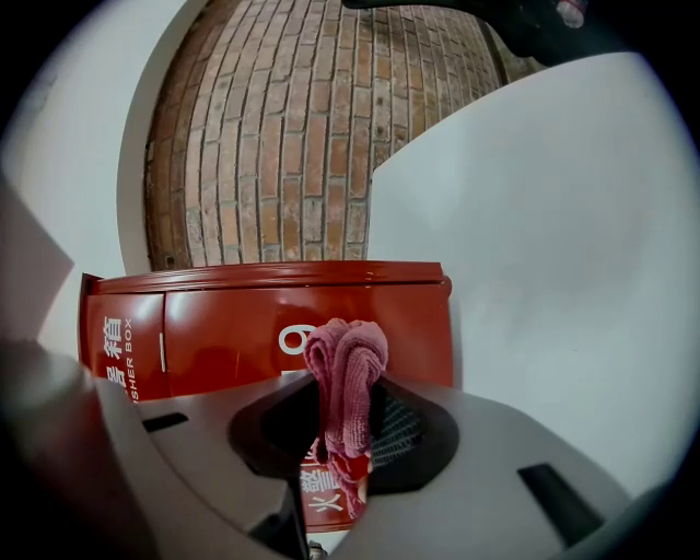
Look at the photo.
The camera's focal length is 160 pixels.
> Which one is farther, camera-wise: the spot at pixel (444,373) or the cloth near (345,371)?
spot at pixel (444,373)
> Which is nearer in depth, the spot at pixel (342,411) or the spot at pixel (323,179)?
spot at pixel (342,411)
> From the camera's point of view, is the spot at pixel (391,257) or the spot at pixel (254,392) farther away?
spot at pixel (391,257)
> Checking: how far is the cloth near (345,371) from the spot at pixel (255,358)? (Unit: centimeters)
8.4
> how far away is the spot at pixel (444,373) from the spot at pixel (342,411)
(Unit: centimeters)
12.4
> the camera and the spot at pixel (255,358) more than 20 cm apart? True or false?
False
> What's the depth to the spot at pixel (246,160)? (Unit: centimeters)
33.5
